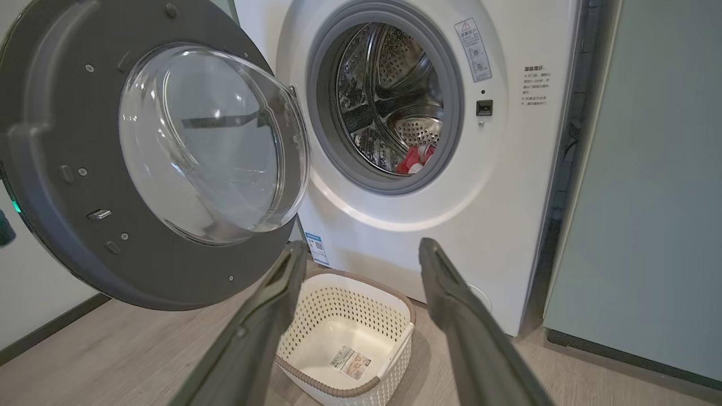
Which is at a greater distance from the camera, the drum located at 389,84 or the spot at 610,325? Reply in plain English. The drum located at 389,84 lies farther out.
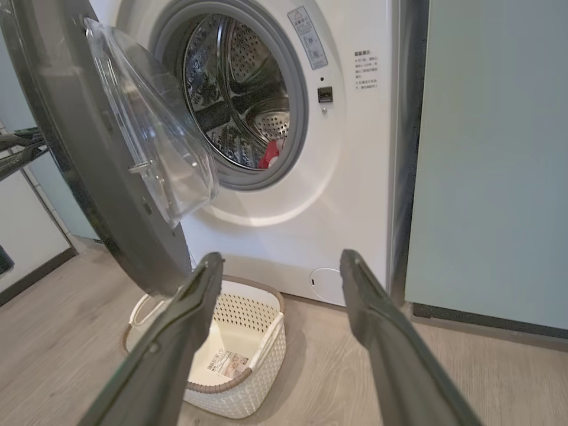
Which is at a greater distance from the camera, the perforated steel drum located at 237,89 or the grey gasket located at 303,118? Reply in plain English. The perforated steel drum lies farther out.
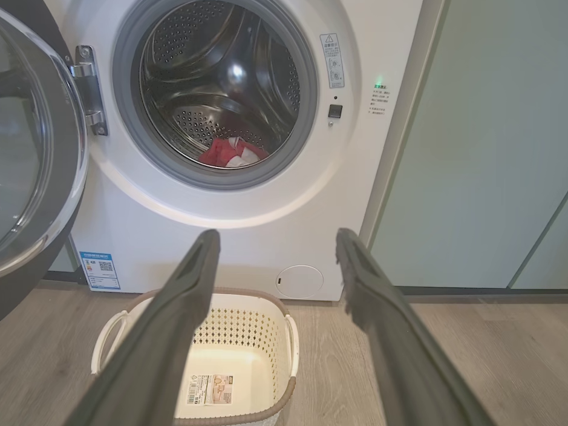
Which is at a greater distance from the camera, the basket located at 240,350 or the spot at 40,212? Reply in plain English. The basket located at 240,350 lies farther out.
